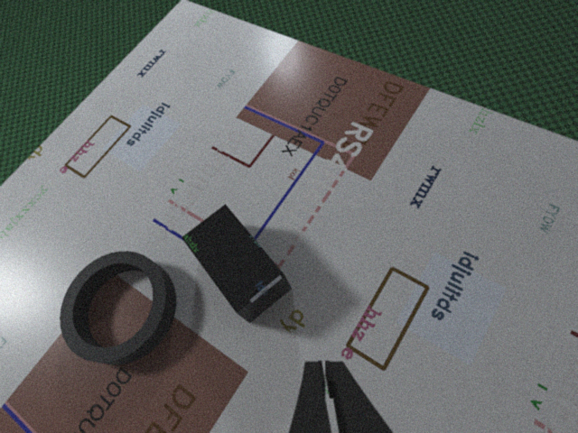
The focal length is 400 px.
How far is the roll of tape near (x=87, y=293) from my fingertips (millimeters)? A rough figure will do.
=> around 324 mm
What's the left-right and up-down distance between where the gripper is pointing and pixel (x=484, y=426) (millimeters)? A rough figure will do.
=> right by 134 mm; down by 119 mm
Okay so which is closer to the fingers, pixel (x=71, y=290) or the box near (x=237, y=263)?
=> the box
Give me the side offset to pixel (x=13, y=363), measured from the fingertips. (in millimeters) A rough figure will do.
=> left by 271 mm
Would the gripper still be short of pixel (x=484, y=426) after advancing 200 mm in the direction it points? Write 1 for yes and 0 for no.
=> 0
